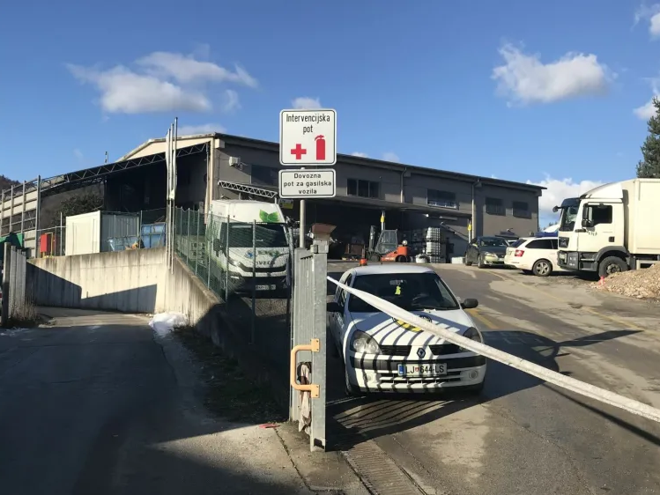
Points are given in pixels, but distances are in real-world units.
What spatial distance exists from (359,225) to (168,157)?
2319 centimetres

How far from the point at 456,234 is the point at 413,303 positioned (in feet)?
140

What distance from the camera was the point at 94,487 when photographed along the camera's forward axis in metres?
5.25

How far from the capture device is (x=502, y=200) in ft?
184

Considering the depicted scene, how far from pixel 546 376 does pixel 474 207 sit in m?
49.8

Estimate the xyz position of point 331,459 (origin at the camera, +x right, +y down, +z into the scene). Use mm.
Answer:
(15, 1917, 5970)

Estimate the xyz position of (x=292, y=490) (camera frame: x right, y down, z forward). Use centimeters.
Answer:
(-30, 194, 526)

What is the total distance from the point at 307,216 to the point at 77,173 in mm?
14622

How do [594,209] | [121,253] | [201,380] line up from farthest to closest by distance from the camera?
1. [121,253]
2. [594,209]
3. [201,380]

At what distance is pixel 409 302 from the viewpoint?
9.12 metres

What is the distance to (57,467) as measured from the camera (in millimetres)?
5740

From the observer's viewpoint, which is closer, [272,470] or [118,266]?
[272,470]

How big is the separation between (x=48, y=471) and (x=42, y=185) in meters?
38.7

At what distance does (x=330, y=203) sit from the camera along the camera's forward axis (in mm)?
44097

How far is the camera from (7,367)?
11.4m

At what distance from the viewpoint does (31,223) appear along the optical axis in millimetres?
46219

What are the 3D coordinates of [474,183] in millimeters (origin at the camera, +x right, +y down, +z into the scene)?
(11567, -5126, 53325)

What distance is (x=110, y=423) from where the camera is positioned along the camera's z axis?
7364 millimetres

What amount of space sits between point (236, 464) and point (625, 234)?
2162cm

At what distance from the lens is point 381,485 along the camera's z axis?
5364 millimetres

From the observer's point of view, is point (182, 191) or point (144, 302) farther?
point (182, 191)

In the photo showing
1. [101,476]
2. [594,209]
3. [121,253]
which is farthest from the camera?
[121,253]
